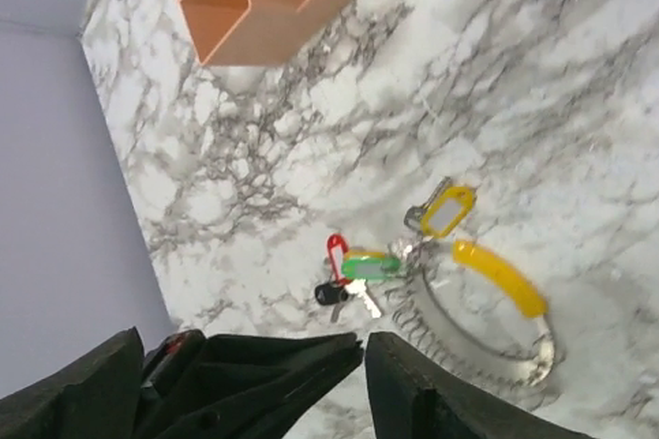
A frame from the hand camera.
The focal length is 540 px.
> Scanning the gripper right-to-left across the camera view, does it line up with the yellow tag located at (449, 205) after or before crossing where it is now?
before
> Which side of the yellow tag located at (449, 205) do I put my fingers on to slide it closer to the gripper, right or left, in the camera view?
right
